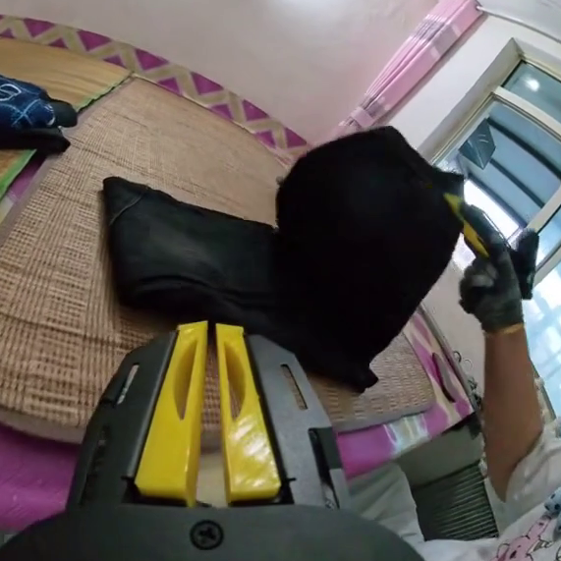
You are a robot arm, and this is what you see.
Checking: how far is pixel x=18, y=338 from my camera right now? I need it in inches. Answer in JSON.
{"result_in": 5.6}

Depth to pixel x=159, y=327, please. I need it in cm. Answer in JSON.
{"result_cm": 25.1}

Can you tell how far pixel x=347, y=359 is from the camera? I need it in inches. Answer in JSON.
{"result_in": 16.6}

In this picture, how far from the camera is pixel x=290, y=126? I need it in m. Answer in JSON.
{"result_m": 2.156}

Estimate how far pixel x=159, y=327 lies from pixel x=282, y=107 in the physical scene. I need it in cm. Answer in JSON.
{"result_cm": 228.0}

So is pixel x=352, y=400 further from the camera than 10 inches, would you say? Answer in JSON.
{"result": true}

